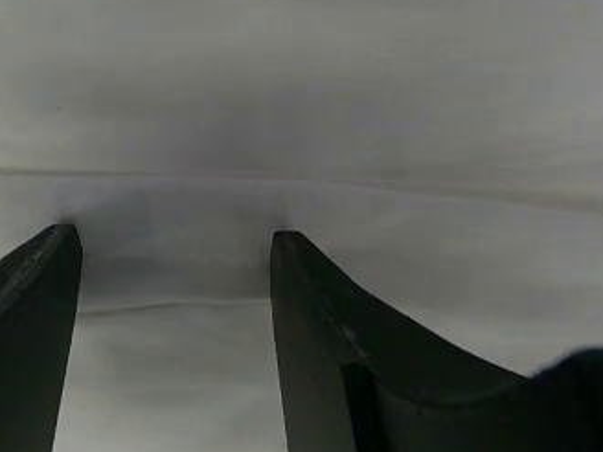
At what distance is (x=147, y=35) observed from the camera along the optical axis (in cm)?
12.9

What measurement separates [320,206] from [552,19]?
5.5 centimetres

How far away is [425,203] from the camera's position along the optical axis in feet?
0.491

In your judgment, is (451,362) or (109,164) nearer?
(451,362)

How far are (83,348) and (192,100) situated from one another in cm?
6.9

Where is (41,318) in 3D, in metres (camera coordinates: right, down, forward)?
(-0.042, 0.015, 0.114)

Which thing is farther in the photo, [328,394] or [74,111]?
[74,111]

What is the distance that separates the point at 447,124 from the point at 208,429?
9.6cm

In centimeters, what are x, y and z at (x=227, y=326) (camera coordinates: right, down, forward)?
(-1.7, 2.3, 16.5)

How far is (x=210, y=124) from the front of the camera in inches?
5.47

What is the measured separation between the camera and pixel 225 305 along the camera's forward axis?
0.531 feet

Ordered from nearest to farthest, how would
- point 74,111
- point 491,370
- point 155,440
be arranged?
point 491,370 < point 74,111 < point 155,440

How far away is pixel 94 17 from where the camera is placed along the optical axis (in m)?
0.127

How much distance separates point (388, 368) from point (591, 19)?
0.084 meters

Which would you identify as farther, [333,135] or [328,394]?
[333,135]

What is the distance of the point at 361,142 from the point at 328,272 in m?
0.036

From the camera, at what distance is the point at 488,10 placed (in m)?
0.130

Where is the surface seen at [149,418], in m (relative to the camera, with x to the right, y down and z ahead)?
(-0.038, 0.048, 0.179)

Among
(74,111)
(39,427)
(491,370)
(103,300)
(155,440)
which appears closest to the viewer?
(491,370)

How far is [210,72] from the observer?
0.133 m

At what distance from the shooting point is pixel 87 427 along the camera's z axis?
18.1 cm

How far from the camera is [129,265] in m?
0.155

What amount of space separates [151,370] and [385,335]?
0.094 m
